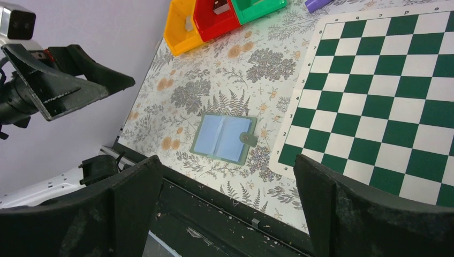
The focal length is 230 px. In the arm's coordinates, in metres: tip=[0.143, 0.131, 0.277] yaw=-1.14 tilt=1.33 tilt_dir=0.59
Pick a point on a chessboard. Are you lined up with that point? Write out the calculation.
Chessboard: at (368, 122)
Going straight down, the gripper lands at: (332, 200)
Gap right in the picture ≈ 0.073 m
Gap up in the picture ≈ 0.112 m
Picture right, in the arm's axes = (cos(yaw), sin(yaw)) = (cos(-1.14), sin(-1.14)) = (0.418, -0.909)
Picture up, in the arm's axes = (-sin(yaw), cos(yaw)) = (0.909, 0.418)
Move = gap right * picture right + gap up * picture up = 0.073 * (0.418, -0.909) + 0.112 * (0.909, 0.418) = (0.132, -0.020) m
New position = tip + move = (0.143, 0.131) + (0.132, -0.020) = (0.275, 0.111) m
Distance to move = sqrt(0.132^2 + (-0.020)^2) = 0.134 m
Lined up (within 0.02 m)? 0.134 >= 0.02, so no
